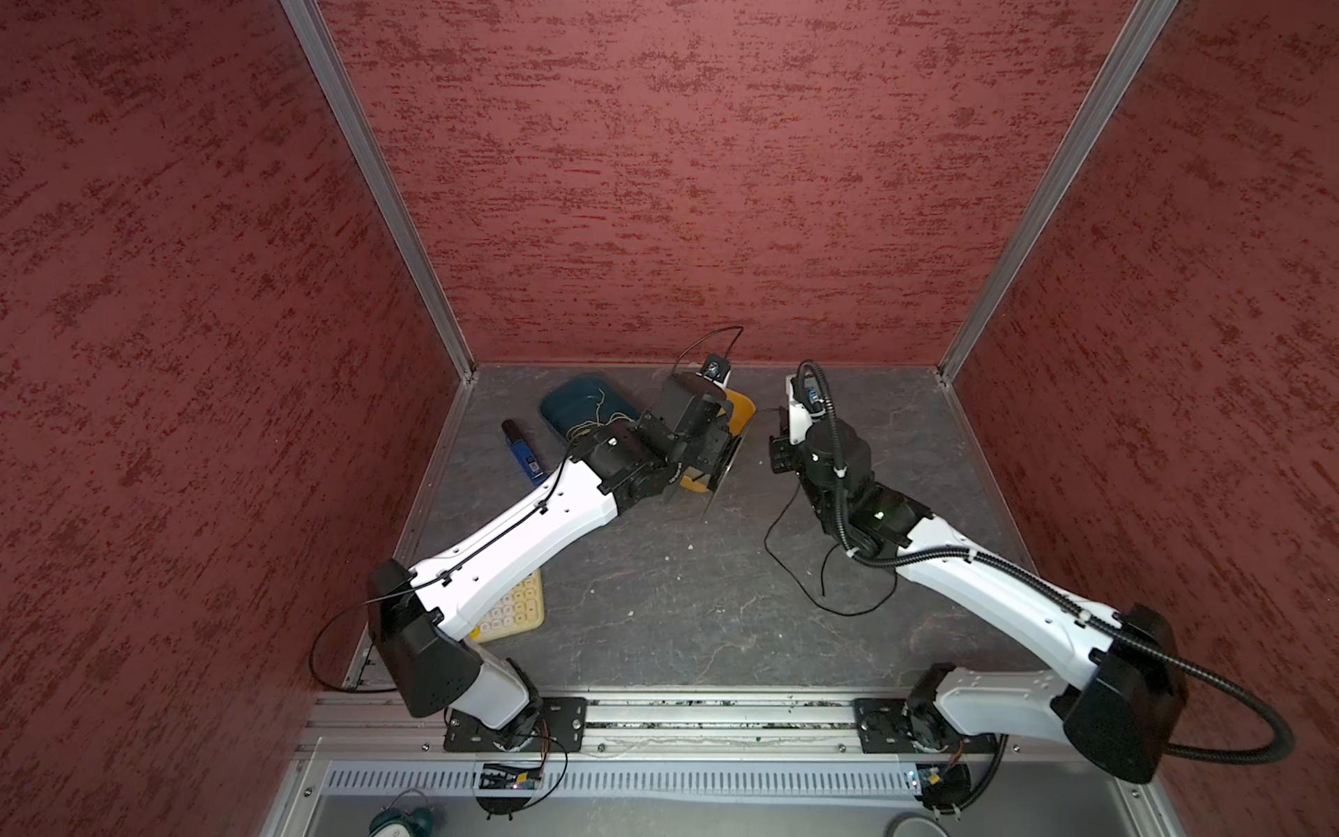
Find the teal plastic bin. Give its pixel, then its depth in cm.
(576, 404), 114.9 cm
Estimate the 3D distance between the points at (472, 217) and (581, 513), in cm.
75.8
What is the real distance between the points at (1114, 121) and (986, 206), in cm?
20.2
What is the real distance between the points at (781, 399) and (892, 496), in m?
0.614
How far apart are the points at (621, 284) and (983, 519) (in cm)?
87.7
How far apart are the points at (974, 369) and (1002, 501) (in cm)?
30.9
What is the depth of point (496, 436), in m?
1.110
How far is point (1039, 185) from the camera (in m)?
0.913
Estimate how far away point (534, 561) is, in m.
0.467
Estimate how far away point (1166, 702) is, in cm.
43.6
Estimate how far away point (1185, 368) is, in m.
0.681
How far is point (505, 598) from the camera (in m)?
0.860
